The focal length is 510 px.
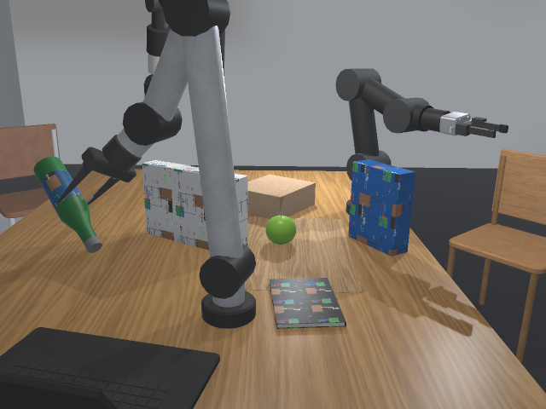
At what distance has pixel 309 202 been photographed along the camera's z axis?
1684 mm

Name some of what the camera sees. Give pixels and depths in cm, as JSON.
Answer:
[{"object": "bottle", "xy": [71, 204], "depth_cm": 101.3}, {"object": "book", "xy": [305, 303], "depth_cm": 103.1}, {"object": "box", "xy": [279, 196], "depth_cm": 153.2}]

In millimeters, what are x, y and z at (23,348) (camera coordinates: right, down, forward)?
(-423, 245, 862)

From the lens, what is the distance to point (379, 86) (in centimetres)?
150.3

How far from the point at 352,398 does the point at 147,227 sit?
32.95 inches

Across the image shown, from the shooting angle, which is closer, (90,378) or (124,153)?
(90,378)

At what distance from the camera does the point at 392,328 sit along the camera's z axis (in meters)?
0.965

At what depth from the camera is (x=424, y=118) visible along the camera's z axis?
4.572 ft

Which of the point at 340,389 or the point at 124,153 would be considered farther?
the point at 124,153

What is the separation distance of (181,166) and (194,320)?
0.490 metres

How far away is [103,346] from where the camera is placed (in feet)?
2.863

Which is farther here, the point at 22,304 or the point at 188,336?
the point at 22,304

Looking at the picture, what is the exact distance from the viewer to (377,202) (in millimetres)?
1312

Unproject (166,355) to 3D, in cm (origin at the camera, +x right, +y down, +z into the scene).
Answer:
(-17.7, 25.3, 84.9)

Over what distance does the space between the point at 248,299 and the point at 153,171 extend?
0.529 m

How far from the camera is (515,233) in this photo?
249.5cm

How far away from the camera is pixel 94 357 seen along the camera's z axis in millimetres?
841

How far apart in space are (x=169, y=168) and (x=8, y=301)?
19.21 inches
